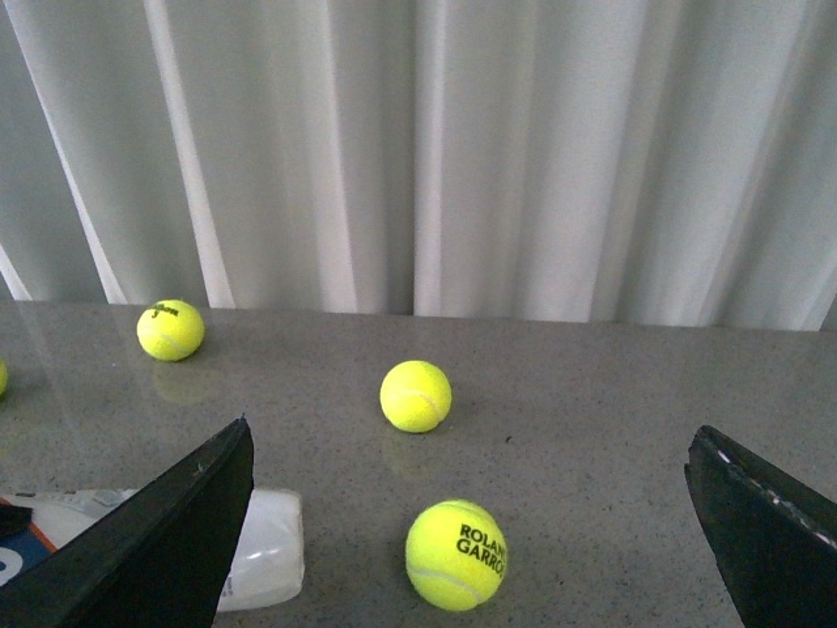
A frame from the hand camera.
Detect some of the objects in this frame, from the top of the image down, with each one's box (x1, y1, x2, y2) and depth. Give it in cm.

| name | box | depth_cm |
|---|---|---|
| yellow tennis ball | [137, 300, 204, 361] | 56.8 |
| yellow tennis ball | [381, 360, 453, 433] | 47.1 |
| yellow tennis ball | [405, 500, 509, 611] | 32.5 |

